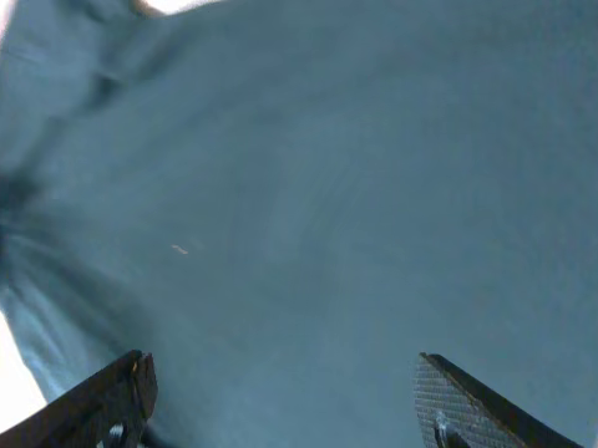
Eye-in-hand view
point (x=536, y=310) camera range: 220 mm.
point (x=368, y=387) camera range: 278 mm.
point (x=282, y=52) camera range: 257 mm.
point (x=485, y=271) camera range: 228 mm.
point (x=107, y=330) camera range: 408 mm.
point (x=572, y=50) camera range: 190 mm.
